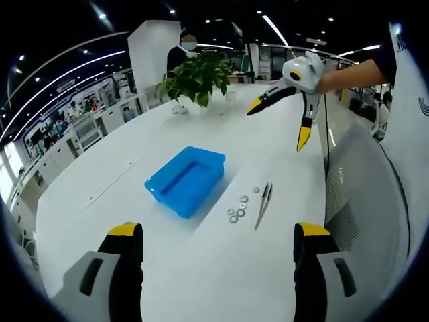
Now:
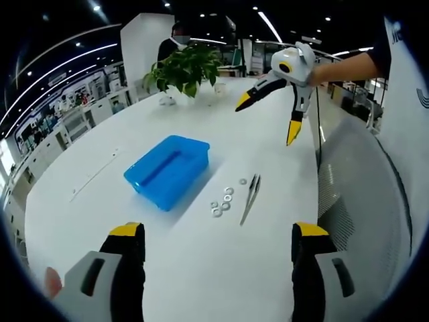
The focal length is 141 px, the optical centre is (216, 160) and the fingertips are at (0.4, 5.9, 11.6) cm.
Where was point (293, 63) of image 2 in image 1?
[303, 72]
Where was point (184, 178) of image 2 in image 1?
[202, 188]
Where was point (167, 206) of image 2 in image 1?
[187, 213]
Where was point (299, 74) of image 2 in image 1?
[308, 82]
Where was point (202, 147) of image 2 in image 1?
[218, 159]
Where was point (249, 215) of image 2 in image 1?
[262, 221]
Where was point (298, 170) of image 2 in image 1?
[309, 177]
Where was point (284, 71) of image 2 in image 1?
[294, 79]
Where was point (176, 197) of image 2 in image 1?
[195, 205]
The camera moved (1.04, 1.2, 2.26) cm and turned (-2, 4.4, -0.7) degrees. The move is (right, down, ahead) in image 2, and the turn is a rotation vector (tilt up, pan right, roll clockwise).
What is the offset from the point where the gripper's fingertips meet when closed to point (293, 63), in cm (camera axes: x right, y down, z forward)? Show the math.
In image 1: (303, 72)
Lens distortion: too large to triangulate
Depth ≈ 16.9 cm
Right of the camera ≈ 13.0 cm
Down from the camera ≈ -16.4 cm
From the fingertips = (right, down, depth) − fingertips = (13.0, -16.4, 16.9) − (0.4, 5.9, 11.6) = (12.6, -22.3, 5.3) cm
Between the fingers? no
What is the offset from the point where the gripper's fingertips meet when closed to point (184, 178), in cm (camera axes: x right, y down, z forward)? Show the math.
In image 1: (202, 188)
Lens distortion: small
Without the rotation = (202, 188) rotated by (2, -4.4, 0.7) degrees = (191, 183)
Parallax in x = 191 − 184 = 7 px, too small to triangulate
Depth ≈ 26.0 cm
Right of the camera ≈ -6.1 cm
Down from the camera ≈ 3.4 cm
From the fingertips = (right, down, depth) − fingertips = (-6.1, 3.4, 26.0) − (0.4, 5.9, 11.6) = (-6.5, -2.5, 14.4) cm
Between the fingers? no
